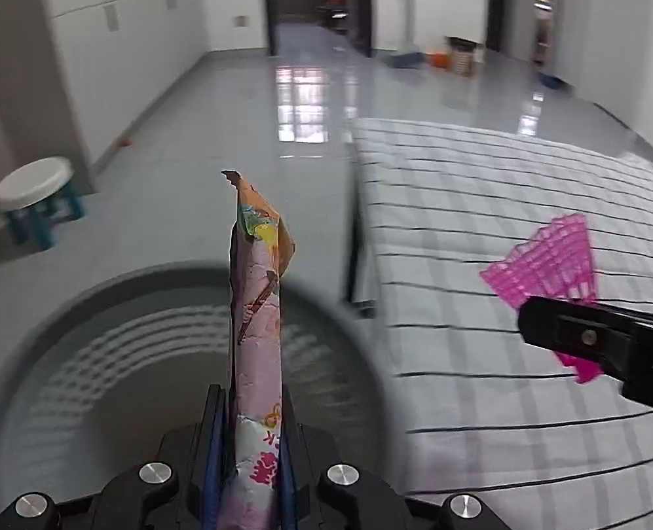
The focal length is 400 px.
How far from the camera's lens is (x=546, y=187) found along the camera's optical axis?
18.47 inches

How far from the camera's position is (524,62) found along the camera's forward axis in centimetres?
380.3

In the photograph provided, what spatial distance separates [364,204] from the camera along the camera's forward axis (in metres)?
0.398

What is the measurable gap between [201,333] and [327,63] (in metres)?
2.840

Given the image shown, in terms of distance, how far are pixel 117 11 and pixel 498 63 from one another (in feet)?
11.529

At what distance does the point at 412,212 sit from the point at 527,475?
0.262 meters

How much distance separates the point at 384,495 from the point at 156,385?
310 millimetres

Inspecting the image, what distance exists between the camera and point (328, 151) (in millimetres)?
1535

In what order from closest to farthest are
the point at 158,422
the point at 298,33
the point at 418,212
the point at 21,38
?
the point at 158,422 < the point at 418,212 < the point at 21,38 < the point at 298,33

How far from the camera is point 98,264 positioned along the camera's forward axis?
97.4 cm

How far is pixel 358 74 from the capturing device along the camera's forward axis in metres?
2.500

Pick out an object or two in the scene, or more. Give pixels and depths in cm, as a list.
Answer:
- grey bin (38, 382): 22.6 cm

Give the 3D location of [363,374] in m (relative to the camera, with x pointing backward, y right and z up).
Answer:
(-0.233, 0.023, -0.064)

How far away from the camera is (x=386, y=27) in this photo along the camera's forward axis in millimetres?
2695

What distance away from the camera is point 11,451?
0.181 m

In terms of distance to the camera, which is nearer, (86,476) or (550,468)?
(550,468)

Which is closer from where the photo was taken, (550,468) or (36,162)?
(550,468)

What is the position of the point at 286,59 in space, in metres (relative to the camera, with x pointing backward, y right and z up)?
(-2.752, -0.238, 1.562)
